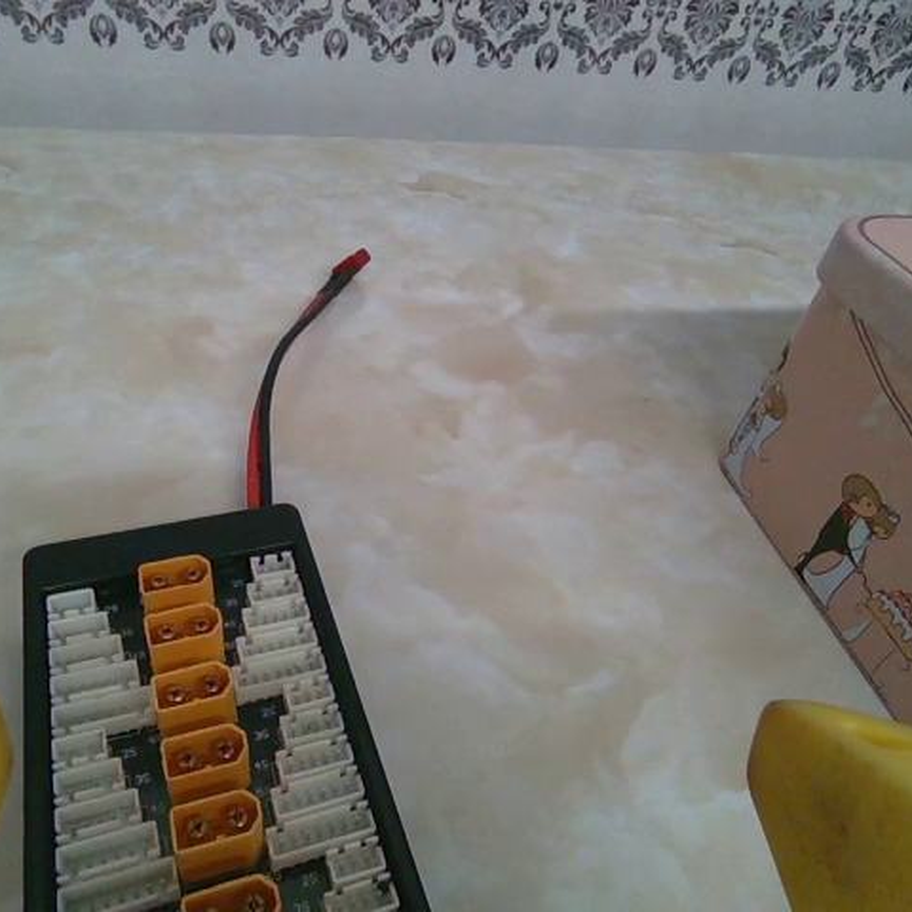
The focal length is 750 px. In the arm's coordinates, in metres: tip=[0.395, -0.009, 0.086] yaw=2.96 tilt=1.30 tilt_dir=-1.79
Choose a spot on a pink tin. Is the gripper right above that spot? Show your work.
Pink tin: pixel (861, 451)
Going straight down, the gripper lands at: (351, 894)
Error right in the picture ≈ 0.124 m
Error up in the picture ≈ 0.098 m
Picture right, in the arm's axes = (cos(yaw), sin(yaw)) = (cos(2.96), sin(2.96)) = (-0.984, 0.181)
Picture up, in the arm's axes = (-sin(yaw), cos(yaw)) = (-0.181, -0.984)
Move = error right × picture right + error up × picture up = 0.124 × (-0.984, 0.181) + 0.098 × (-0.181, -0.984) = (-0.140, -0.074) m
New position = tip + move = (0.395, -0.009) + (-0.140, -0.074) = (0.255, -0.083) m
Distance to move = √((-0.140)² + (-0.074)²) = 0.158 m
Lined up (within 0.02 m)? 0.158 ≥ 0.02, so no
